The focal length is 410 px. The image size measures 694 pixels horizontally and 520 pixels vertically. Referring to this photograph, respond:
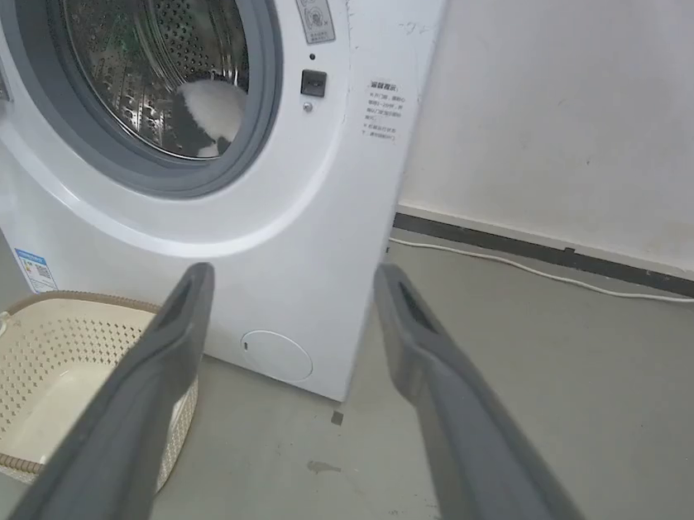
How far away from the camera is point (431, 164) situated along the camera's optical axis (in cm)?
93.1

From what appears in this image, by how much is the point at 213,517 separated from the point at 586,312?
80.3 cm

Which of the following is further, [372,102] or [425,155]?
[425,155]

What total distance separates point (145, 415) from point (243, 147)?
383 mm

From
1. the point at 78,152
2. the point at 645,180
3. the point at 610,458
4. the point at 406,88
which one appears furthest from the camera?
the point at 645,180

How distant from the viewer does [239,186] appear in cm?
44.7

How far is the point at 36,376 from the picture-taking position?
0.554 meters

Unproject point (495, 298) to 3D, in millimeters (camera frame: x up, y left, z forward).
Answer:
(-79, -305, 903)

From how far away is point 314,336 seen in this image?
0.543m

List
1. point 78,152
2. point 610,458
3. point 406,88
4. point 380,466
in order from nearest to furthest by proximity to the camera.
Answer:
1. point 406,88
2. point 78,152
3. point 380,466
4. point 610,458

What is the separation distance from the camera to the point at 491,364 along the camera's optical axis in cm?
76.5

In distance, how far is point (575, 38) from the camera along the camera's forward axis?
29.17 inches

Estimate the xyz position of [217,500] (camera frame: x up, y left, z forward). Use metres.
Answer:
(-0.320, 0.171, 0.515)

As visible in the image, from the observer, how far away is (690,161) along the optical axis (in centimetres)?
82.6

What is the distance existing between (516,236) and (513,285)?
11.8cm

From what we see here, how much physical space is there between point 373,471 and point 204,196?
0.446 m

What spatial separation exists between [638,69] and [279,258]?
0.722 meters

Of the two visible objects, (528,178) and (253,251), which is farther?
(528,178)

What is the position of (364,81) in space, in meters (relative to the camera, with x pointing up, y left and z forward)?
(0.147, -0.014, 0.334)

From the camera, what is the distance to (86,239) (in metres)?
0.540

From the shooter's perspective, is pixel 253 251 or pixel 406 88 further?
pixel 253 251

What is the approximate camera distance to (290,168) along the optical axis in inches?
16.44

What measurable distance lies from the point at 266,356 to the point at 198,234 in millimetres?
216
